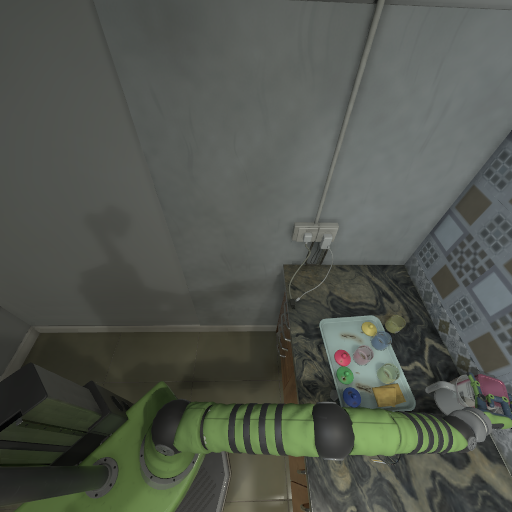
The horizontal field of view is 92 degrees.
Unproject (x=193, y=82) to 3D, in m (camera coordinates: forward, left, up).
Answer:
(0.681, 0.172, 0.477)

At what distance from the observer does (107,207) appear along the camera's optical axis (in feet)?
3.326

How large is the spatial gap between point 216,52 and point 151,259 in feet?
3.104

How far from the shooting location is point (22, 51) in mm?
629

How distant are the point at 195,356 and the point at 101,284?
83.0cm

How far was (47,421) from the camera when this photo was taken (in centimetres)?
54.6

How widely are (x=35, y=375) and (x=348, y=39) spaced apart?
106.2cm

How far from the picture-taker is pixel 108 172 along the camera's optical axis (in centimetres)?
89.3

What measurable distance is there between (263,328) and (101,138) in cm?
157.5

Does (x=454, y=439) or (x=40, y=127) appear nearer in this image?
(x=454, y=439)

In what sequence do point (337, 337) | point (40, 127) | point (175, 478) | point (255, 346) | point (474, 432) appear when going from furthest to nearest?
point (255, 346), point (337, 337), point (40, 127), point (175, 478), point (474, 432)

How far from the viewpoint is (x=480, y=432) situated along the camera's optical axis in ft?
2.007

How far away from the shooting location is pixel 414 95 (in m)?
0.716

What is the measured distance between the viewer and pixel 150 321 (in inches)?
71.93

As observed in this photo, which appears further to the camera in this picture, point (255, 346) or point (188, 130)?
point (255, 346)

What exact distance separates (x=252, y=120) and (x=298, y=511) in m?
1.594

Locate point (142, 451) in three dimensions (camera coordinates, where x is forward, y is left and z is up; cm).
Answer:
(71.8, 32.9, -56.7)

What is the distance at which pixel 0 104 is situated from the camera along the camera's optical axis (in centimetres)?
71.9

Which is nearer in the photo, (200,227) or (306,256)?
(200,227)

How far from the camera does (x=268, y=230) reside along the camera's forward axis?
1.122 m

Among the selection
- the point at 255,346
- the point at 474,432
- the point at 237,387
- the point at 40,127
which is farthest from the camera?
the point at 255,346

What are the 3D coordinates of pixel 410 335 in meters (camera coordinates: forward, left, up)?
(1.086, -0.677, -0.348)

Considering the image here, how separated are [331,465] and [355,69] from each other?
1182 mm
